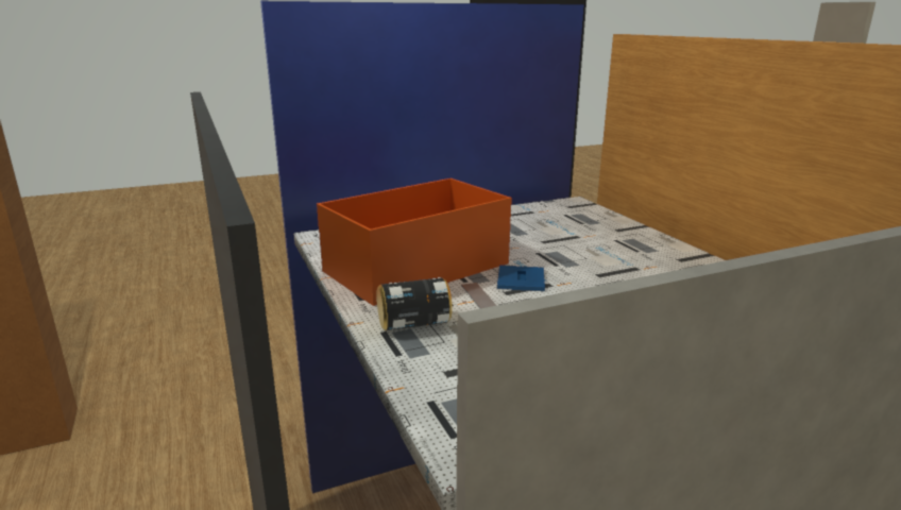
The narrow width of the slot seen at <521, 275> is 16 mm.
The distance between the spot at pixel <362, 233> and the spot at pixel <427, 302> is 175 mm.
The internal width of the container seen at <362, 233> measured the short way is 185 mm.
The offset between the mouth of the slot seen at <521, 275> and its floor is 7 mm.
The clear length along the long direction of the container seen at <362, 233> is 312 mm.
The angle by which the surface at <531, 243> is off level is 0°.
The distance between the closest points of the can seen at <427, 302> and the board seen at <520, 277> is 139 mm.
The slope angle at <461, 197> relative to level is 90°.
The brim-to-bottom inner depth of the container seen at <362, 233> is 135 mm.
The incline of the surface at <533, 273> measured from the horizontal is 0°.
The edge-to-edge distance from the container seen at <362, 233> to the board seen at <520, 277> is 9 mm.
